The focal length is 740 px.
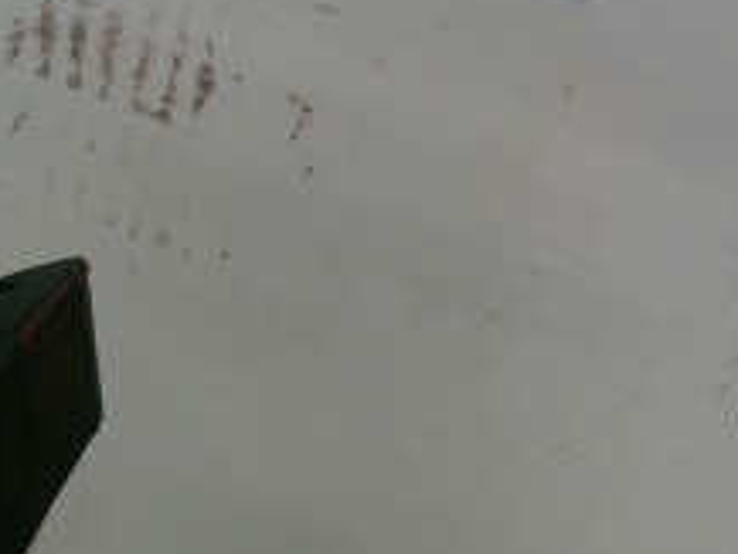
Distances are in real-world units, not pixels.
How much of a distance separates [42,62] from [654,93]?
19.9 centimetres

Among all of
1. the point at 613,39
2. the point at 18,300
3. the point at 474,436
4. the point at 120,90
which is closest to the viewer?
the point at 18,300

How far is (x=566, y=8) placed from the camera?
221 mm

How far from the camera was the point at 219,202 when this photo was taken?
25.0 centimetres

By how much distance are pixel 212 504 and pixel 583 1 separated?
0.719ft

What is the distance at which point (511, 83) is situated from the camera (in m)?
0.229

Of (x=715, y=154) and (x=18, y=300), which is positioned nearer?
(x=18, y=300)

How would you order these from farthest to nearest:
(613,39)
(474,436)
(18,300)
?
(474,436), (613,39), (18,300)

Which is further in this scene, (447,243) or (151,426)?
(151,426)

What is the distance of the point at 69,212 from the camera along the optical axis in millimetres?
257

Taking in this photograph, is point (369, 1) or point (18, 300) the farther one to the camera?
point (369, 1)

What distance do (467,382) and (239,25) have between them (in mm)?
141

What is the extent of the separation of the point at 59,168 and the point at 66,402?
0.189 metres

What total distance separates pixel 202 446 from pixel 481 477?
0.337 ft

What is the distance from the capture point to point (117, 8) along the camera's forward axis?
0.235m

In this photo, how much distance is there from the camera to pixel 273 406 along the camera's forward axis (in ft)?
0.882

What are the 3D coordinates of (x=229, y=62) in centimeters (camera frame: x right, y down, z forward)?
(-4.5, -7.0, 23.7)

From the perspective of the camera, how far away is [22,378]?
0.245 feet

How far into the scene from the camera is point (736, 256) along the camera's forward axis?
0.775 ft

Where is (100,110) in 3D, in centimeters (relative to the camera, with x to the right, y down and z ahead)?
(-9.1, -5.6, 24.5)

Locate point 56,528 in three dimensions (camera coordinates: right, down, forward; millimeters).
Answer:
(-124, 100, 294)

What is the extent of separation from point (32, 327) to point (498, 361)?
0.641 ft

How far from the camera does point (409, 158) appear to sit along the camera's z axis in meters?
0.239
